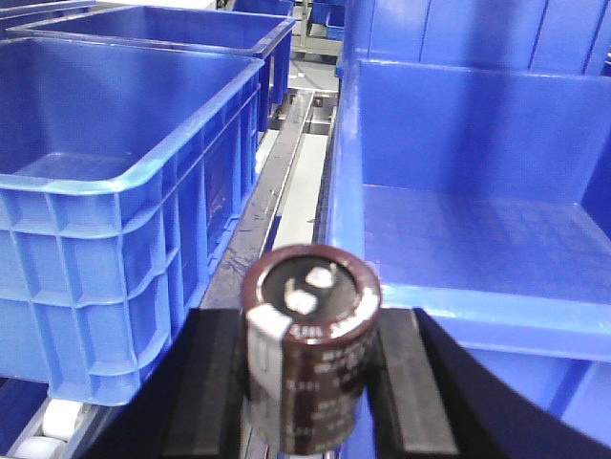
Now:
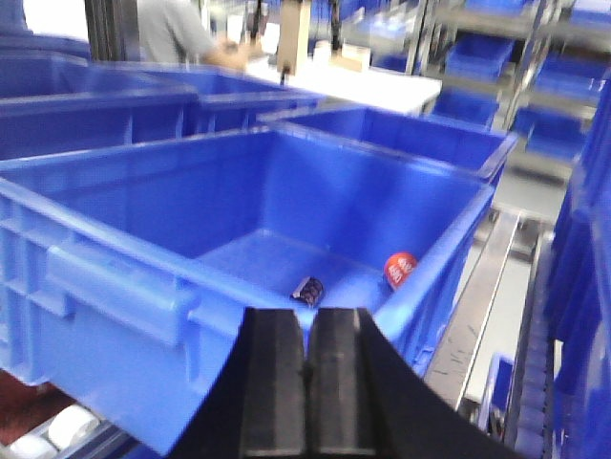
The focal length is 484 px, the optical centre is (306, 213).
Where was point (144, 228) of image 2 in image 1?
out of view
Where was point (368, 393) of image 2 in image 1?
on the gripper
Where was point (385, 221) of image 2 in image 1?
[177, 114]
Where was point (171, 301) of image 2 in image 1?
out of view
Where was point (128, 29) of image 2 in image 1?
out of view
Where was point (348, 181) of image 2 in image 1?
[129, 80]
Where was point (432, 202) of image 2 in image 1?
[215, 85]
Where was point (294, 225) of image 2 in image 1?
[87, 139]
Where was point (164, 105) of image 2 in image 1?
out of view
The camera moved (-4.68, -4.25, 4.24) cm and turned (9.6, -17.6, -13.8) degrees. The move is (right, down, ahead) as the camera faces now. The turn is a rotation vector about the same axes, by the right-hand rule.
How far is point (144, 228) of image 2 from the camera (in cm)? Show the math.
Match in image 1: out of view, so can't triangulate
Depth ≈ 49.8 cm
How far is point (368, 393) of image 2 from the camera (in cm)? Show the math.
Match in image 1: it moves with the camera, so can't triangulate
Depth ≈ 8.5 cm
